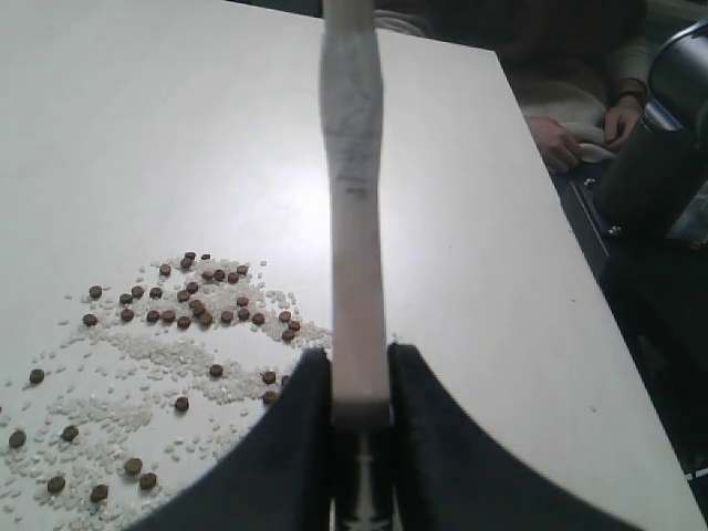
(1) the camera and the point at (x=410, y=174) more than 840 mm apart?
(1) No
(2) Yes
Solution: (1) No
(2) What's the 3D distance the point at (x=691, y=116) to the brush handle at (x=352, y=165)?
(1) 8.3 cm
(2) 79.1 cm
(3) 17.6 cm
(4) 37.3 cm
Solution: (4) 37.3 cm
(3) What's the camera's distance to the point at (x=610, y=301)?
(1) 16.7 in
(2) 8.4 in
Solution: (1) 16.7 in
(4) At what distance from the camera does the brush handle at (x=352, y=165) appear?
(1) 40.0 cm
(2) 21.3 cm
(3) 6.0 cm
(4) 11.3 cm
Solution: (4) 11.3 cm
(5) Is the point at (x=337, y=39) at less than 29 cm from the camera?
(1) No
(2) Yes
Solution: (2) Yes
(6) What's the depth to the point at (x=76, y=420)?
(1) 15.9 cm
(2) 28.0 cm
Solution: (2) 28.0 cm
